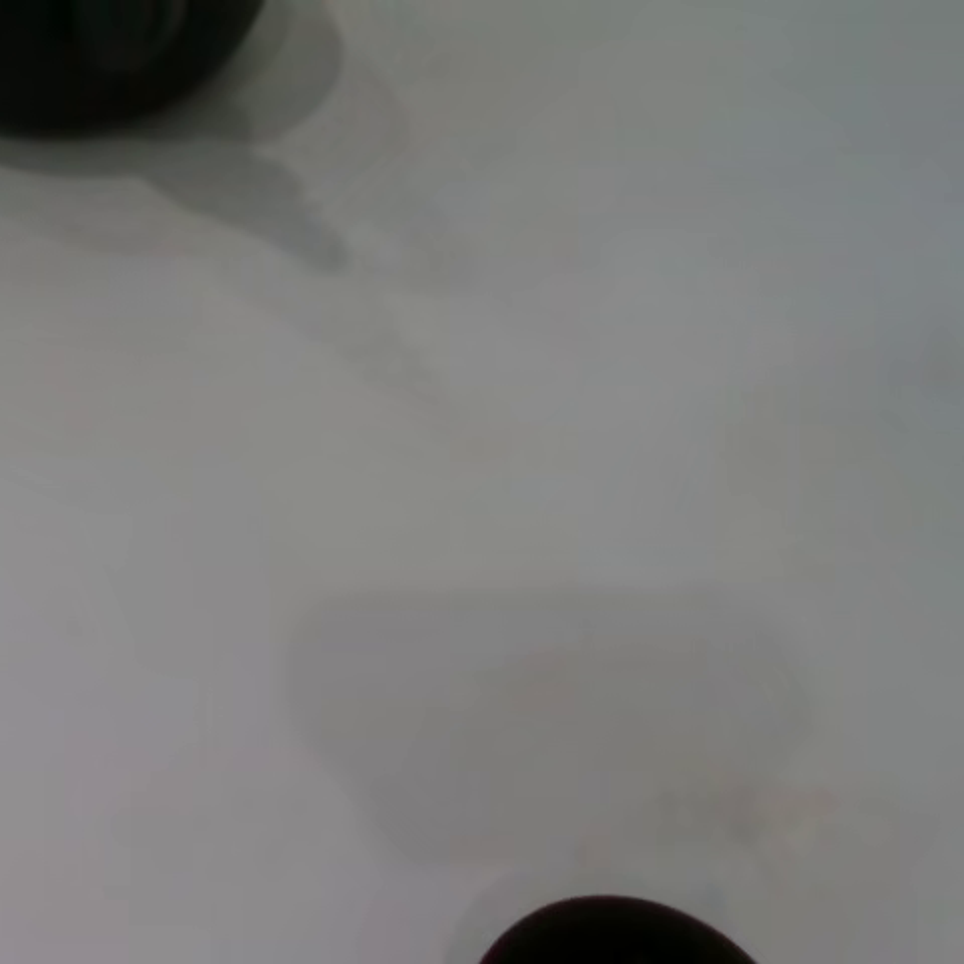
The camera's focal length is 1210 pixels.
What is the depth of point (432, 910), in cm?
21.0
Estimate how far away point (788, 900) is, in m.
0.214
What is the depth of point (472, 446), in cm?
27.8
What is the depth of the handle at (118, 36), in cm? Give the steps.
Actual size ≈ 2.3 cm
Edge pixels: (79, 36), (171, 36)
Size in pixels = 171 - 79 = 92 px
Depth = focal length · actual size / size in pixels = 1210 · 2.3 / 92 = 30.2 cm
